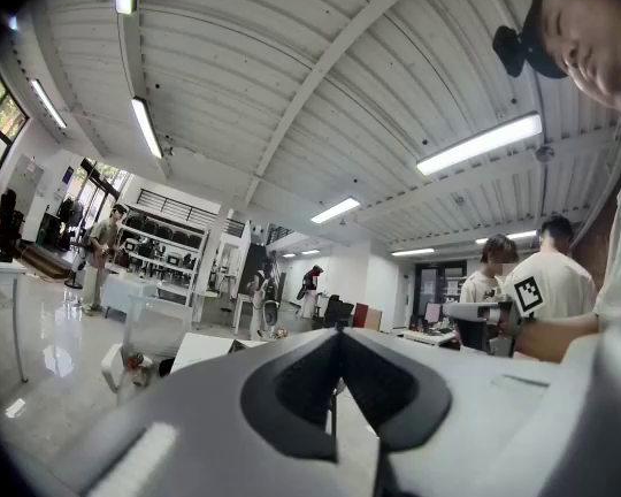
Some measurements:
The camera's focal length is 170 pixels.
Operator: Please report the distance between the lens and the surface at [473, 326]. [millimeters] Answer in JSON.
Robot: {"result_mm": 207}
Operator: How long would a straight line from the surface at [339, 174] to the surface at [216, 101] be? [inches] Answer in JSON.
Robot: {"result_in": 74.1}
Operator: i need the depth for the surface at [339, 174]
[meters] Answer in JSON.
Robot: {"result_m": 2.459}
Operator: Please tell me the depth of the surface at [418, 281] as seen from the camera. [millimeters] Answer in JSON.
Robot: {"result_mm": 5280}
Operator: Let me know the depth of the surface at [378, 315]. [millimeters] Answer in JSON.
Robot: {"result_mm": 4213}
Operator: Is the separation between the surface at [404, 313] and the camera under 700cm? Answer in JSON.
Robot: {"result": true}
